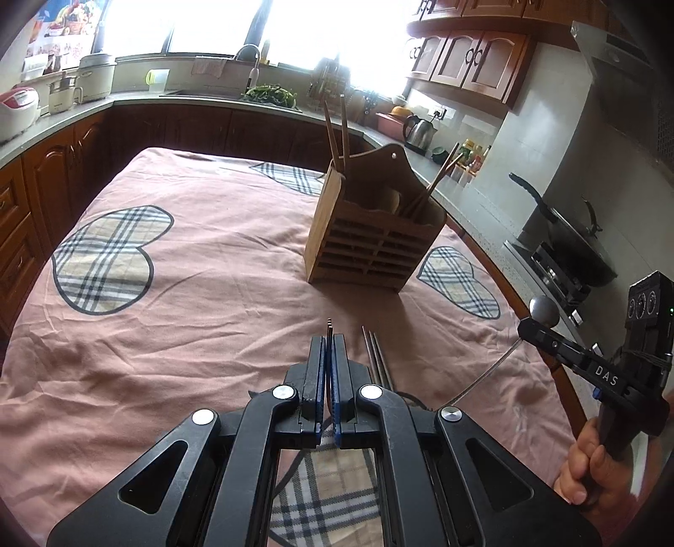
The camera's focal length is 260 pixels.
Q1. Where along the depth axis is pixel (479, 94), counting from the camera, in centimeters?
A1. 80.2 cm

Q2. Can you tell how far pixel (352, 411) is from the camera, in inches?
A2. 2.9 in

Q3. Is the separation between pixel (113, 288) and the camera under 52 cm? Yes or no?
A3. yes

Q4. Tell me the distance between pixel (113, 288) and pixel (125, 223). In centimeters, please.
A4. 12.7 cm

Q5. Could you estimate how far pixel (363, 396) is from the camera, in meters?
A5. 0.076 m

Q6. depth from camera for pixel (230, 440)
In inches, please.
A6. 2.4 in

